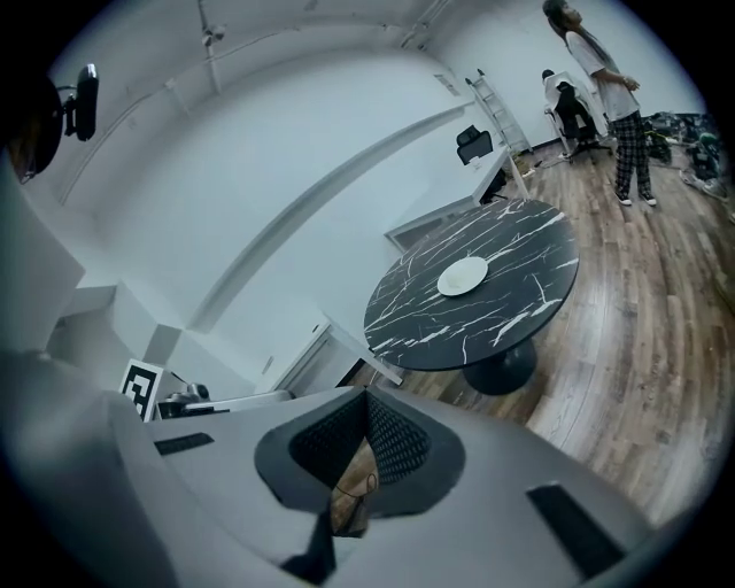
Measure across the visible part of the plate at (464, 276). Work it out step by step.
Actual size ≈ 16.2 cm
Edges: (437, 289), (488, 263)
Size in pixels = √((488 − 437)² + (289 − 263)²) = 57 px
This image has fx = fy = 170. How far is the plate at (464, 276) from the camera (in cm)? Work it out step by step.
Depth = focal length × actual size / size in pixels = 170 × 16.2 / 57 = 48.3 cm
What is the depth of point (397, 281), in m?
0.762
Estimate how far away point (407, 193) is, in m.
1.732
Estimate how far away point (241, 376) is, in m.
1.114
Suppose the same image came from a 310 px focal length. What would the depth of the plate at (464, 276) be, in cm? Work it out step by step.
Depth = focal length × actual size / size in pixels = 310 × 16.2 / 57 = 88.1 cm
